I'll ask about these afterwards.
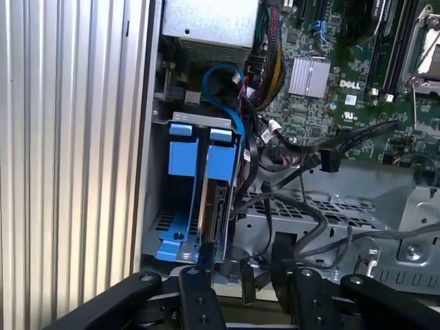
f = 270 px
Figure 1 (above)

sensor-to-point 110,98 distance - 35.1 cm.
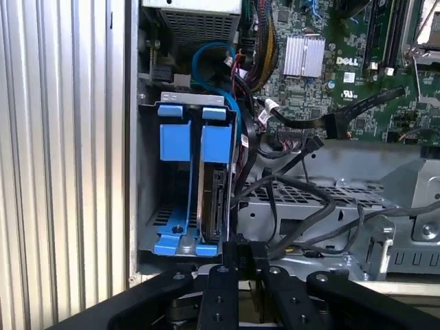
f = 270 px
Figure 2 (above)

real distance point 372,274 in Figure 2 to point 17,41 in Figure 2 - 45.2 cm.
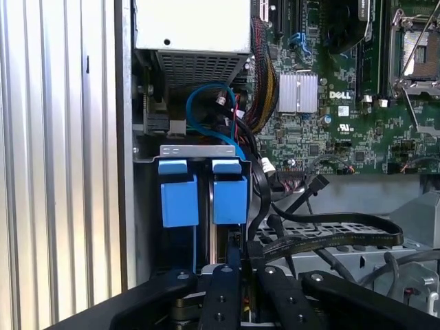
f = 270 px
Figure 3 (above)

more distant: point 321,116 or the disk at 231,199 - Point 321,116.
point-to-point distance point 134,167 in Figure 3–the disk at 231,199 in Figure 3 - 5.9 cm.
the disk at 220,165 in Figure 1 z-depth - 21.1 cm.
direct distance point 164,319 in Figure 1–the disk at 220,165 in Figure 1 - 12.8 cm.
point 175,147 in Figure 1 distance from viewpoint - 20.7 cm.
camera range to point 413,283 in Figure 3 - 19.6 cm.
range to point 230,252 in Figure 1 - 25.9 cm.
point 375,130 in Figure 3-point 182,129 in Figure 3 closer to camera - Point 182,129 in Figure 3.
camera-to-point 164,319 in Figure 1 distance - 9.8 cm.
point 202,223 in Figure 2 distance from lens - 21.2 cm.
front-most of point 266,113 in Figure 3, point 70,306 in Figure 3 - Point 266,113 in Figure 3.
